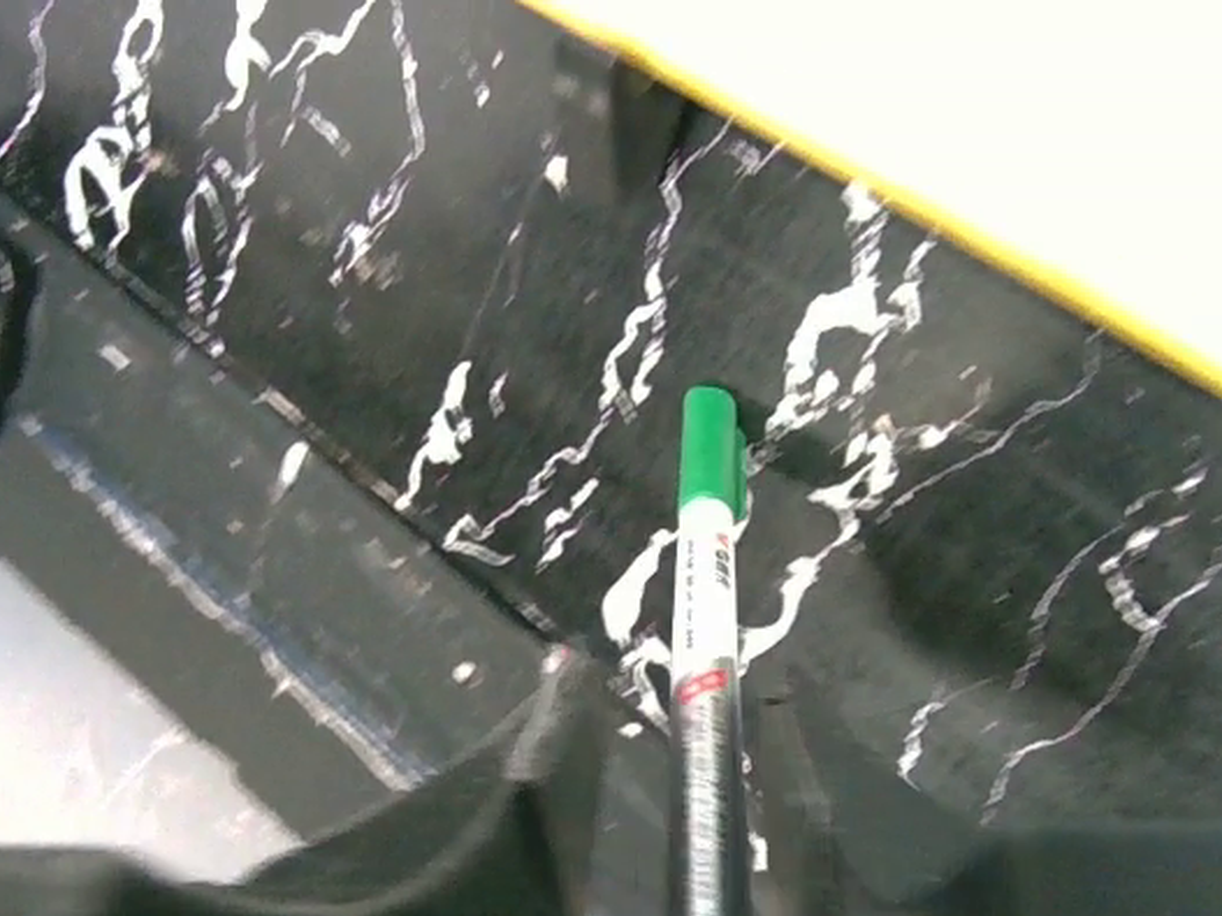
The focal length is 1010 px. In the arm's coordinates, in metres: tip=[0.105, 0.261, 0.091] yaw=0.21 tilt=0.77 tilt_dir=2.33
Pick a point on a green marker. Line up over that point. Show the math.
Green marker: at (710, 822)
Where the gripper would land: (689, 677)
Error right in the picture ≈ 0.017 m
Error up in the picture ≈ -0.009 m
Picture right, in the arm's axes = (cos(yaw), sin(yaw)) = (cos(0.21), sin(0.21)) = (0.978, 0.208)
Picture up, in the arm's axes = (-sin(yaw), cos(yaw)) = (-0.208, 0.978)
Move = error right * picture right + error up * picture up = 0.017 * (0.978, 0.208) + (-0.009) * (-0.208, 0.978) = (0.018, -0.005) m
Goal = tip + move = (0.105, 0.261) + (0.018, -0.005) = (0.123, 0.256) m
Distance to move = sqrt(0.018^2 + (-0.005)^2) = 0.019 m
Lined up already (within 0.02 m)? 0.019 < 0.02, so yes
